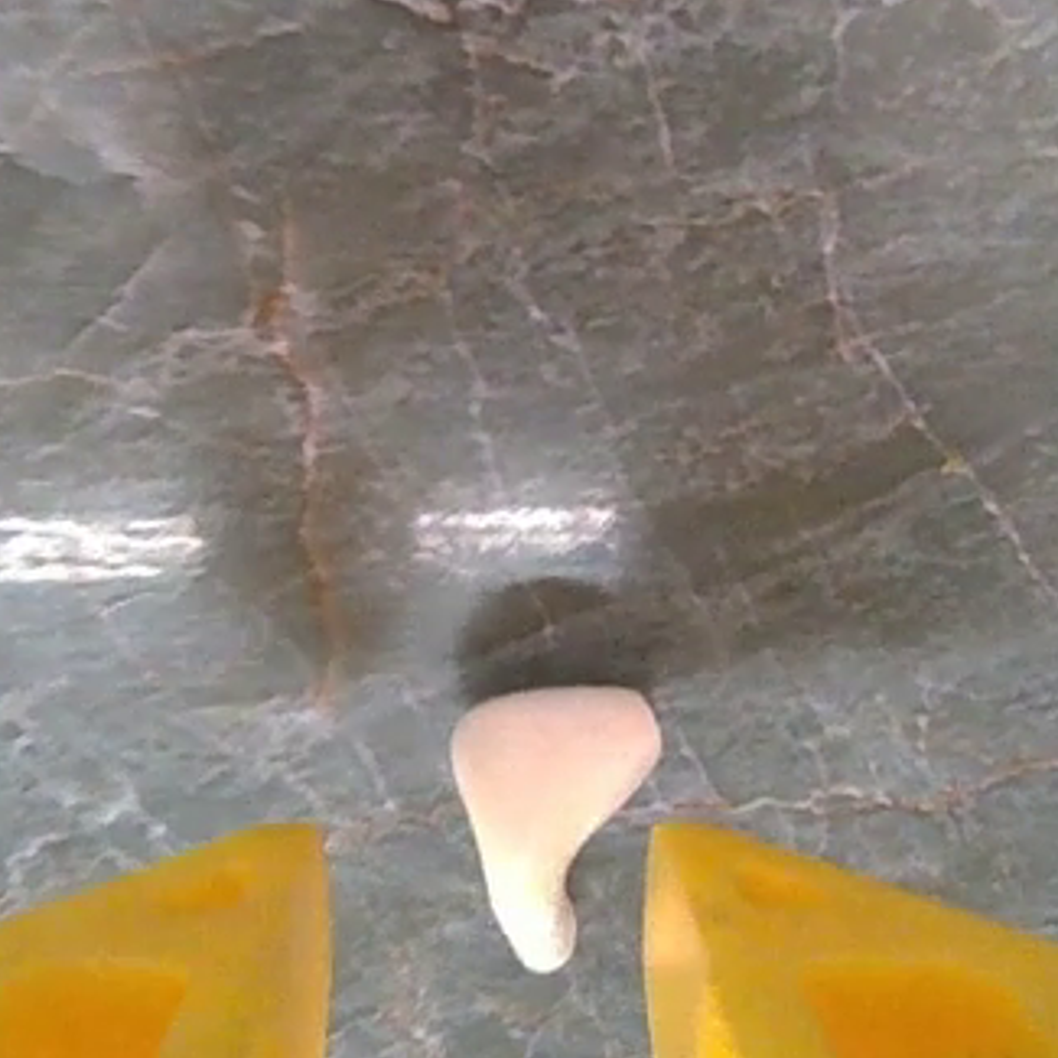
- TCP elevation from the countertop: 1.6 cm
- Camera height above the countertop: 8.1 cm
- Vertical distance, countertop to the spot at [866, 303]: 0.0 cm
